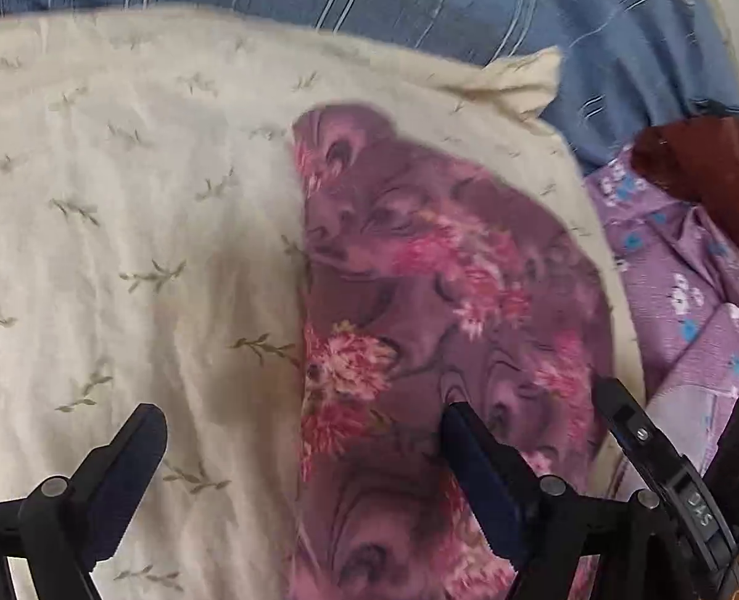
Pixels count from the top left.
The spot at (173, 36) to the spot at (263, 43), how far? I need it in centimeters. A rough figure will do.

6 cm.

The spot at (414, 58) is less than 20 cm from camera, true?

No.

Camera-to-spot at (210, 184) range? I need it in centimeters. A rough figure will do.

15 cm.

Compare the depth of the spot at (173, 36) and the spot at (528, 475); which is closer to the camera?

The spot at (528, 475).

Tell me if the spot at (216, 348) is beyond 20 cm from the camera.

No.

